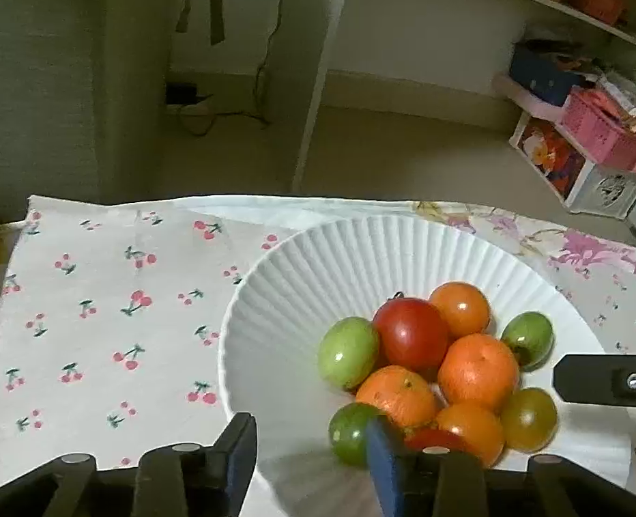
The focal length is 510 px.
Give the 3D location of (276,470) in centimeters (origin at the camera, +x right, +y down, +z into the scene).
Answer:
(-1.5, 7.7, 17.5)

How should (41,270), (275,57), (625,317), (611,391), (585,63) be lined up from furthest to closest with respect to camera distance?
(585,63)
(275,57)
(625,317)
(41,270)
(611,391)

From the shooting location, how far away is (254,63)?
1.078 metres

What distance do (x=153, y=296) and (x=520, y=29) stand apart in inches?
50.72

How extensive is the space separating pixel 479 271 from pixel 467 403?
0.321ft

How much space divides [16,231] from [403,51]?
3.696 feet

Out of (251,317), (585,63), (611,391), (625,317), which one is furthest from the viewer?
(585,63)

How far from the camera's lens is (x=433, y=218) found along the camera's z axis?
0.382 meters

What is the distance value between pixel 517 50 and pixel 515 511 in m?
1.378

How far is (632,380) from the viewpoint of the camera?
0.470 ft

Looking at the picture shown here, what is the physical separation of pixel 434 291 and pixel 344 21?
1018 millimetres

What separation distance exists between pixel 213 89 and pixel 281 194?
35.4cm

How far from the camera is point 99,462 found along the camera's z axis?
19.7 centimetres

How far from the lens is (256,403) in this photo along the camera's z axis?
19.7 centimetres

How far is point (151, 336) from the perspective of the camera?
0.253 meters

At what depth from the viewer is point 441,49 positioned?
1209 mm

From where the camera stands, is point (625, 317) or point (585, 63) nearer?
point (625, 317)

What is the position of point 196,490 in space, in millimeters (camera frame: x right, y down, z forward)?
(-25, 47, 94)

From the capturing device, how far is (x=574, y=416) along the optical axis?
23.6 cm

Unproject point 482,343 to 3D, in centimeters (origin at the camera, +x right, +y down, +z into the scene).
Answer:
(8.1, 4.1, 23.9)

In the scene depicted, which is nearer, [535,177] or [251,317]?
[251,317]

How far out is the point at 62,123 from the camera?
0.256 m
